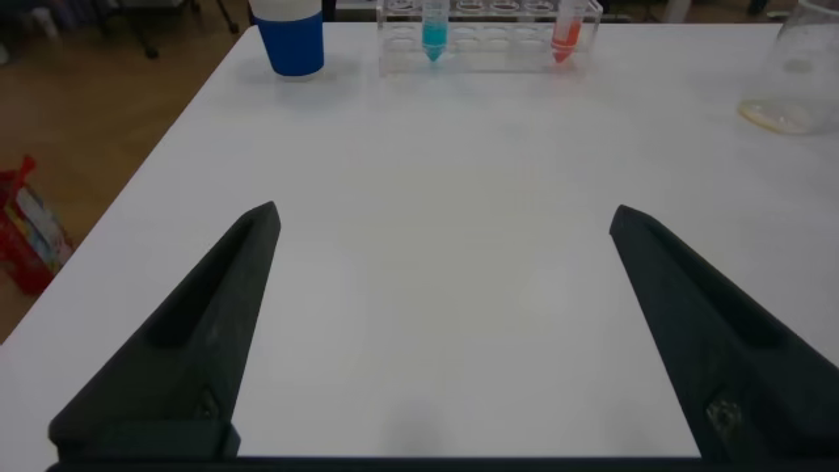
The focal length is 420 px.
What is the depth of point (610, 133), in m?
0.41
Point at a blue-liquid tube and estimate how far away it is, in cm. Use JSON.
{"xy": [433, 39], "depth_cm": 46.1}
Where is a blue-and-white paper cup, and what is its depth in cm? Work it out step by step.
Location: (290, 19)
Edge pixels: (262, 39), (321, 39)
Apparent span = 321 − 262 = 59 px
Physical span ≈ 6.1 cm
Depth = focal length × physical span ÷ apparent span = 420 × 6.1 ÷ 59 = 43.4 cm
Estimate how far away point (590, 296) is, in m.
0.27
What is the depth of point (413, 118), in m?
0.42
